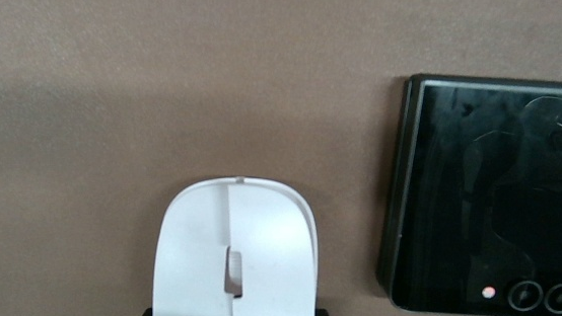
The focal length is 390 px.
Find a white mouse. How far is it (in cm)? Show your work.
Position in the image: (238, 256)
Edge pixels: (153, 302), (313, 309)
Apparent size = √((313 - 153)² + (309 - 302)²) = 160 px
Physical size ≈ 5.4 cm
Distance from the camera = focal length × physical size / apparent size = 390 × 5.4 / 160 = 13.2 cm
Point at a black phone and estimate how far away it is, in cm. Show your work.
Position in the image: (482, 240)
Edge pixels: (477, 314), (492, 79)
Apparent size = √((492 - 477)² + (314 - 79)²) = 235 px
Physical size ≈ 8.3 cm
Distance from the camera = focal length × physical size / apparent size = 390 × 8.3 / 235 = 13.8 cm
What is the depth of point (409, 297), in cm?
14.0
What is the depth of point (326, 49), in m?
0.133
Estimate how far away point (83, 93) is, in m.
0.137
